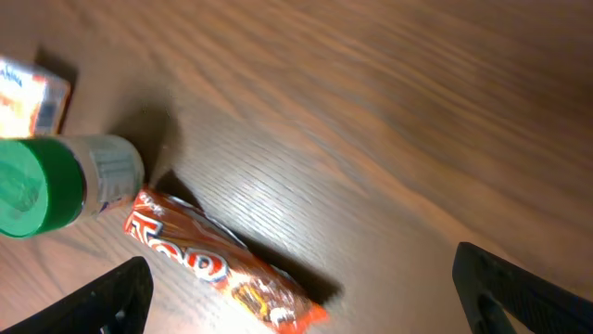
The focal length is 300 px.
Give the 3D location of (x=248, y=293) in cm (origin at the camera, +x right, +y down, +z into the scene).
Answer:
(-3.3, 9.3, 21.8)

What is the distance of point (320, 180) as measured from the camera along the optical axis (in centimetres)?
22.2

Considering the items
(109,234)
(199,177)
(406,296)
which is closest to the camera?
(406,296)

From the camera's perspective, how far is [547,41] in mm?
177

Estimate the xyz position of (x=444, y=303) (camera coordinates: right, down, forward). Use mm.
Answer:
(104, 95, 206)

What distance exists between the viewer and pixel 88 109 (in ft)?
0.892

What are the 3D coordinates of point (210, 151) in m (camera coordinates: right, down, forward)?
(-0.067, -0.011, 0.243)

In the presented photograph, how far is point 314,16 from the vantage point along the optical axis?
211mm

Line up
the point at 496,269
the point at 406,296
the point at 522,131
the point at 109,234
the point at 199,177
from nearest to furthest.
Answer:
the point at 496,269, the point at 522,131, the point at 406,296, the point at 199,177, the point at 109,234

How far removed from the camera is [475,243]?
197 millimetres

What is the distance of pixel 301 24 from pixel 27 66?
242 millimetres

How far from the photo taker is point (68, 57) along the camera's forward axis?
272 mm

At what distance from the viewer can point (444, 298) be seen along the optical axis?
20.6cm

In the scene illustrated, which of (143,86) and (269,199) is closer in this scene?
(269,199)

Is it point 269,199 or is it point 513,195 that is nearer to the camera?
point 513,195

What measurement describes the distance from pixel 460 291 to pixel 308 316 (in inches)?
5.96

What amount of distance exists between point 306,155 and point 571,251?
177 mm

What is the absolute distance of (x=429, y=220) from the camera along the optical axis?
0.204 metres

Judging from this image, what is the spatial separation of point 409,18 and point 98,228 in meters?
0.316

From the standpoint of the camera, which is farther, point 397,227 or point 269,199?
point 269,199

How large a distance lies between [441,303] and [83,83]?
345mm

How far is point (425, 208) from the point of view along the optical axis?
204 millimetres

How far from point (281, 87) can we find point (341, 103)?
4.6 cm
